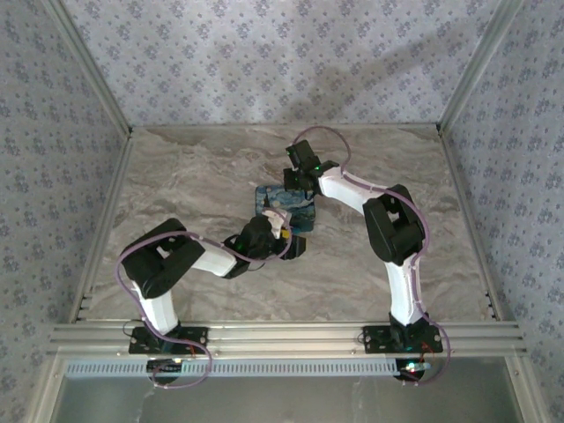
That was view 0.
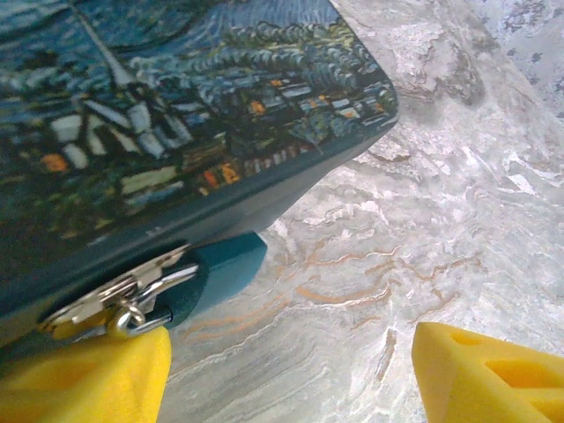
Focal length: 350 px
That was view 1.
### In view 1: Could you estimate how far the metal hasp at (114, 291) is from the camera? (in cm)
6.0 centimetres

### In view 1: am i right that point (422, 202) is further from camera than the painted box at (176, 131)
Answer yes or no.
yes

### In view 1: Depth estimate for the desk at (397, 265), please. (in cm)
17.7 centimetres

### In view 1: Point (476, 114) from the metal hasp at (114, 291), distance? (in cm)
34.4 centimetres

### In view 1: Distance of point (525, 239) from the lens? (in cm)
25.8 centimetres

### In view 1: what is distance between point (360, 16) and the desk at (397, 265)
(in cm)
22.0 centimetres

